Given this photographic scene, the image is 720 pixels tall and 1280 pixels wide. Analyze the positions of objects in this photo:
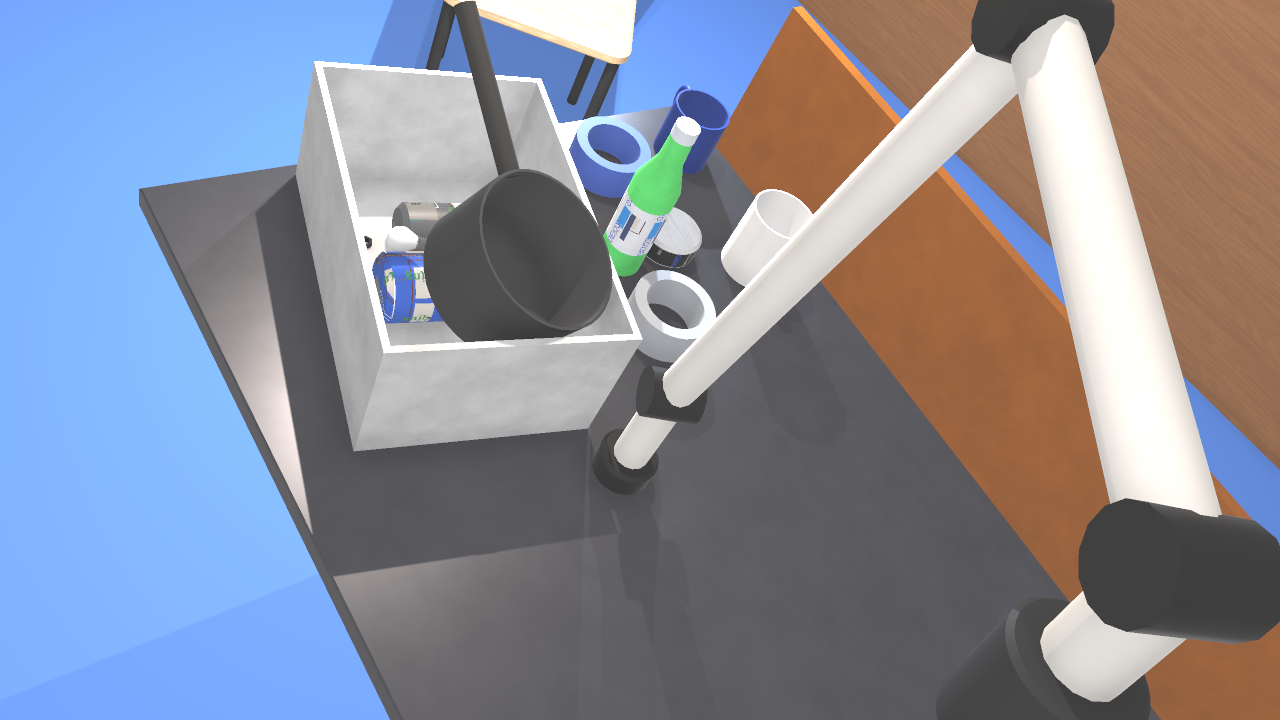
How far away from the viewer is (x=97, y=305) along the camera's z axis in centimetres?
200.1

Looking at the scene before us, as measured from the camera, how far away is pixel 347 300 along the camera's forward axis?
1.025 m

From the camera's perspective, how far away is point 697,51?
3.279 m

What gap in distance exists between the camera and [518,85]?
3.966ft

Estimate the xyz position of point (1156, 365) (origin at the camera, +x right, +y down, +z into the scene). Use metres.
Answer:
(0.222, 0.002, 0.446)

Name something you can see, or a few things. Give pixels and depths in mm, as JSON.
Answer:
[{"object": "bulb", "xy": [404, 239], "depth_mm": 1124}, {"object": "mug", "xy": [704, 115], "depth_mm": 1502}]

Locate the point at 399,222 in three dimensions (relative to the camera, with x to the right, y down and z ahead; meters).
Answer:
(-0.273, -0.156, 1.178)

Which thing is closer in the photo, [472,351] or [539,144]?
[472,351]

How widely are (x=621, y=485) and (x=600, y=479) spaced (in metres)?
0.025

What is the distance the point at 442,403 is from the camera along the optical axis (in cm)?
101.7

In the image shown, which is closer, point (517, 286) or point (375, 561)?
point (375, 561)

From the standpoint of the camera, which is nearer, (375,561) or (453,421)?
(375,561)

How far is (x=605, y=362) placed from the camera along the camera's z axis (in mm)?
1052

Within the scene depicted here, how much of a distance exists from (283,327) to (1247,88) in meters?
2.739

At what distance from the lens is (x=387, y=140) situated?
1215 mm

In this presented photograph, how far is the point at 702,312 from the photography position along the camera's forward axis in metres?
1.277

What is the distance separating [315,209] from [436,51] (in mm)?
1315

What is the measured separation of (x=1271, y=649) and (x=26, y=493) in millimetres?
1866
